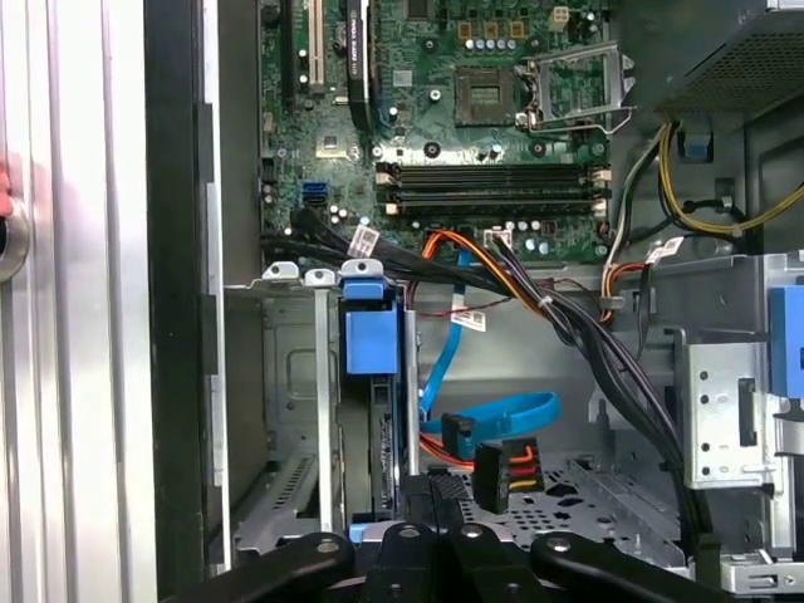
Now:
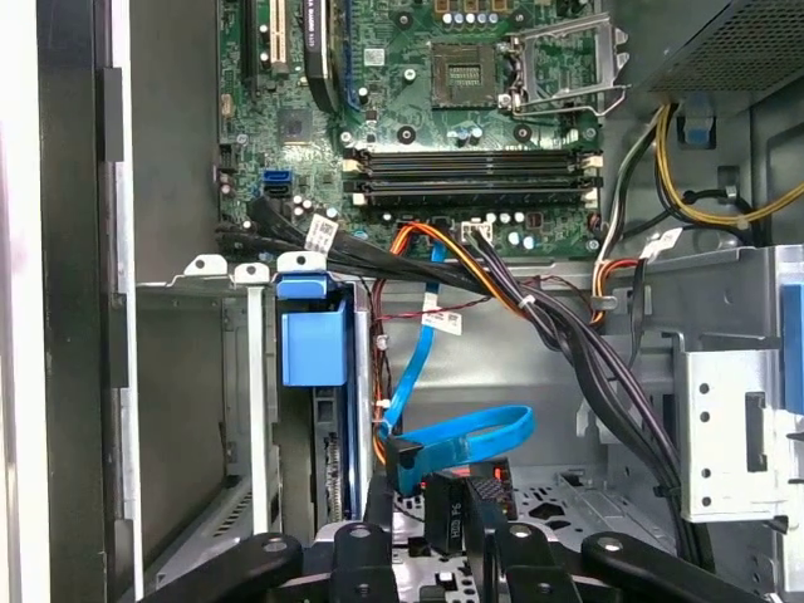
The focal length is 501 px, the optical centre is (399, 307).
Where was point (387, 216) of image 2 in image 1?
[416, 224]
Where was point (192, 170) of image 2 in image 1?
[244, 183]
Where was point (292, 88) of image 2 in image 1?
[327, 106]
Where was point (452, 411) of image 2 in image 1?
[473, 402]
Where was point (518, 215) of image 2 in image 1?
[534, 223]
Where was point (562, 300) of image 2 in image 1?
[575, 301]
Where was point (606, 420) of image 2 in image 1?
[618, 405]
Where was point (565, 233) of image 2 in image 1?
[577, 239]
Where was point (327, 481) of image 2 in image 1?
[381, 456]
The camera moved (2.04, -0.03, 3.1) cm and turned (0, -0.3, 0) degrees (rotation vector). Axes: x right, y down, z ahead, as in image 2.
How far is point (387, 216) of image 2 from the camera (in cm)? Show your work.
Same point in image 1: (416, 224)
Lens distortion: small
Corrected for the turn = (416, 224) rotated by (0, 0.3, 0) degrees = (419, 224)
Disparity in x = 419 - 387 = 32 px
Pixels from centre = 419 - 399 = 20 px
Depth = (focal length × move right - pixels from centre × move ahead) / disparity = (501 × 2.04 - 20 × 3.1) / 32 = (1022.04 - 62) / 32 = 960.04 / 32 = 30.0 cm
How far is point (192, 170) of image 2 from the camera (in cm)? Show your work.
Same point in image 1: (244, 183)
Lens distortion: small
Corrected for the turn = (244, 183) rotated by (0, 0.3, 0) degrees = (247, 183)
Disparity in x = 247 - 192 = 55 px
Pixels from centre = 247 - 399 = -152 px
Depth = (focal length × move right - pixels from centre × move ahead) / disparity = (501 × 2.04 - (-152) × 3.1) / 55 = (1022.04 - (-471.2)) / 55 = 1493.24 / 55 = 27.1 cm
